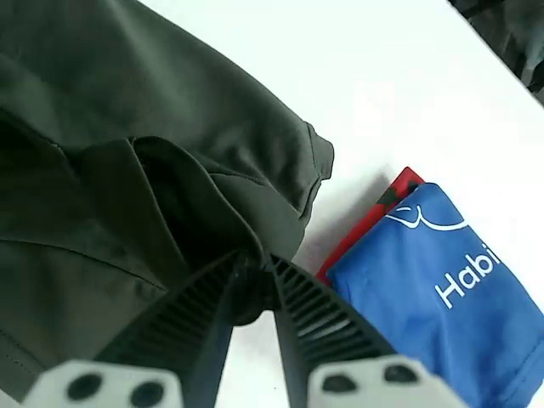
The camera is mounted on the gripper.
Tell me the depth offset from the point at (331, 323) to the point at (470, 67). I need it in m. Number only. -> 0.295
Which is the far one, the red cloth at (375, 218) or the point at (210, 290)? -> red cloth at (375, 218)
Need depth of the point at (438, 332) from the camera. I need it in m. Number only. -> 0.246
How far does the point at (466, 266) lie from the point of view of this shot? I need it in m. Number only. -> 0.272
how far apart the red cloth at (375, 218) and the point at (257, 97)
I need it in m. Number only. -> 0.120
What's the depth to the point at (257, 97)? I need it in m. Number only. -> 0.234
